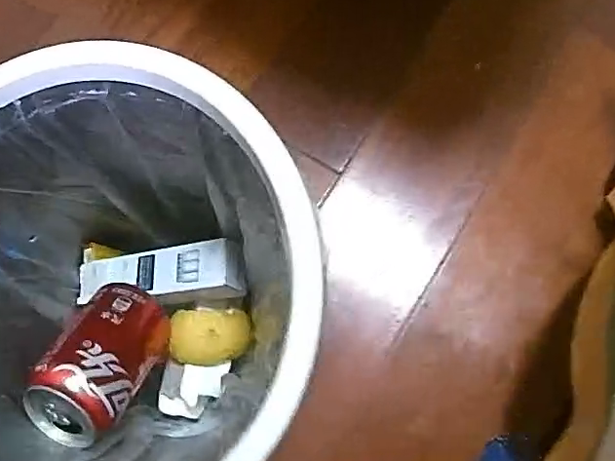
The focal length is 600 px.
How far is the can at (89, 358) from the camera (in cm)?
38.4
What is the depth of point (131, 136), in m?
0.35
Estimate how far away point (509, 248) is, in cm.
50.2
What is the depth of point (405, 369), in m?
0.50
